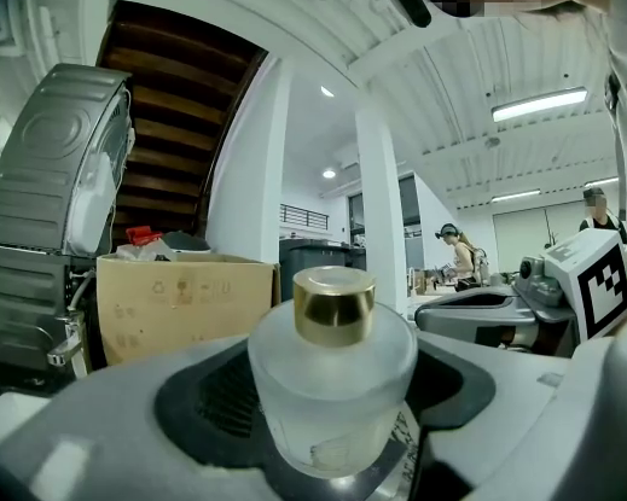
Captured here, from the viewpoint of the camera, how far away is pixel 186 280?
42.7 cm

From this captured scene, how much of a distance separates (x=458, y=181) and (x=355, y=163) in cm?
339.5

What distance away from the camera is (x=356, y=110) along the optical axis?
1442mm

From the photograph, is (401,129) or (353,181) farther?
(353,181)

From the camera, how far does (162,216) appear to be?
5.994 feet

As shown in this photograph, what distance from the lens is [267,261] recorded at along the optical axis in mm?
821

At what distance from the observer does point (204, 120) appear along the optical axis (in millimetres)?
1232

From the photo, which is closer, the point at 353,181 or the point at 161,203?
the point at 161,203

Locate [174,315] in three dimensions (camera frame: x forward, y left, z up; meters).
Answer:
(0.404, 0.364, -0.170)

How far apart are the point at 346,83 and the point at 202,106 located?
48.18 inches

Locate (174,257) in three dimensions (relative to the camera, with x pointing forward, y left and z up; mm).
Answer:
(656, 571, -32)

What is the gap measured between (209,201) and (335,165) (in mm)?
4849

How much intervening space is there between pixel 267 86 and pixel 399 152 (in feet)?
5.840

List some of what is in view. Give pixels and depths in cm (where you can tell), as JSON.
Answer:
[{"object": "gold cap", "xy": [332, 304], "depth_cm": 6.2}, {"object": "frosted glass bottle", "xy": [330, 390]}]

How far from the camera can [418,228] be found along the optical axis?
5.389 m

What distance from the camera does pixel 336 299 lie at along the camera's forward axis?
6.2 centimetres

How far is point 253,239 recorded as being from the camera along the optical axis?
88.5cm

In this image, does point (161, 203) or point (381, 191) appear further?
point (161, 203)
